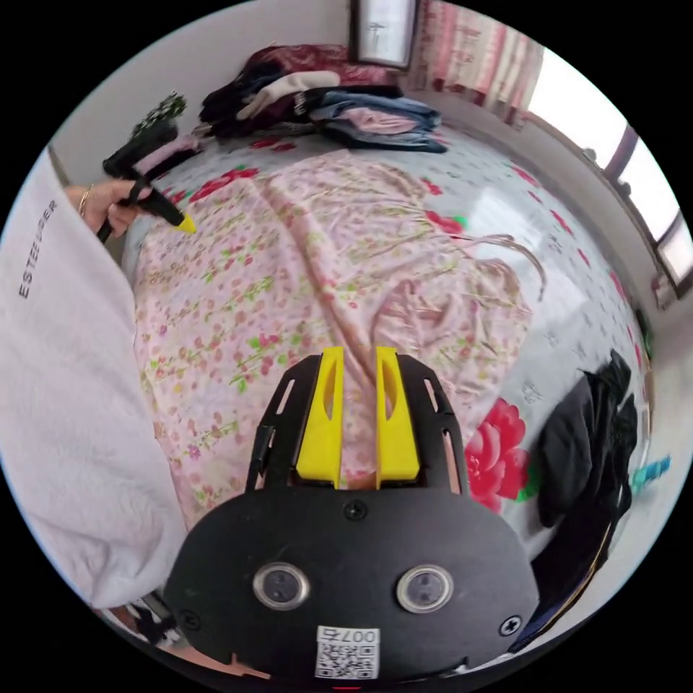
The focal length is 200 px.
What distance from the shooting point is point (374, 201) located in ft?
0.994

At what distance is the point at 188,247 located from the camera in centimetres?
24.9

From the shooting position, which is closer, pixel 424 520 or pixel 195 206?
pixel 424 520

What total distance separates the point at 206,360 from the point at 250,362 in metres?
0.059

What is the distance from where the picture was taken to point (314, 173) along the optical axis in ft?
1.077

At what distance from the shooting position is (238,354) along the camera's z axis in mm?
212

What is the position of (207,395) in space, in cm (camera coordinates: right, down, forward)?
(-16.2, 4.8, 19.7)

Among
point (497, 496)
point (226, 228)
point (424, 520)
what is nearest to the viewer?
point (424, 520)

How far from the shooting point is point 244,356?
212 mm

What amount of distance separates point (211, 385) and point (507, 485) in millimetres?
376

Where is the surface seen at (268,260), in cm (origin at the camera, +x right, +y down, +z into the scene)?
(-10.7, -12.5, 24.2)

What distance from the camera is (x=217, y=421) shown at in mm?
192

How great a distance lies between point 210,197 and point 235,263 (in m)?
0.267

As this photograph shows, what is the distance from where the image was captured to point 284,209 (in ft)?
0.898

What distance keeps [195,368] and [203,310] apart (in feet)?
0.247

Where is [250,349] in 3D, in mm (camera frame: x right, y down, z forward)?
(-112, -5, 215)

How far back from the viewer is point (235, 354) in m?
0.212

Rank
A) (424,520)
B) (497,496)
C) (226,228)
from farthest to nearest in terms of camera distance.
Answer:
(226,228) > (497,496) > (424,520)

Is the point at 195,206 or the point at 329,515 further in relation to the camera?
the point at 195,206

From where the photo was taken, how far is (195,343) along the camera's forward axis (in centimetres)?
21.1

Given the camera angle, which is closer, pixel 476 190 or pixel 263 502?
pixel 263 502

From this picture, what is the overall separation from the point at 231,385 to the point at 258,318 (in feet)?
0.276
